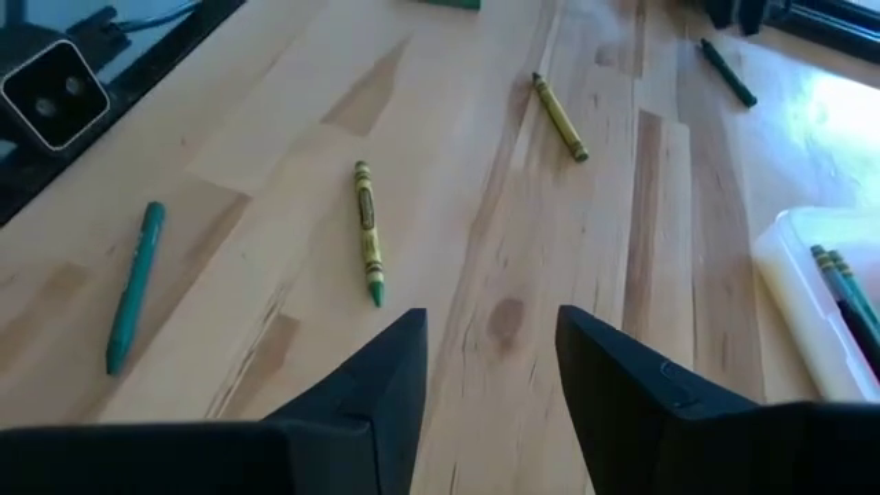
How much do the fingers need to go left or right to get in line with the olive crayon at 362,171? Use a full sentence.
Taken left-right from the claw, the olive crayon at 362,171 is located 2.4 inches left.
Estimate how much forward motion is left before the fingertips draw level with the olive crayon at 362,171. Use a full sentence.
Projected onto the approach axis, the distance from the fingertips to the olive crayon at 362,171 comes to 6.5 inches.
how far left-right is the teal pen at 127,316 relative to the hand
Use a full sentence.
To be in line with the teal pen at 127,316, the fingertips should slide 6.0 inches left.
Would the gripper still be short of the teal pen at 127,316 after advancing 6.6 inches in the direction it points?
No
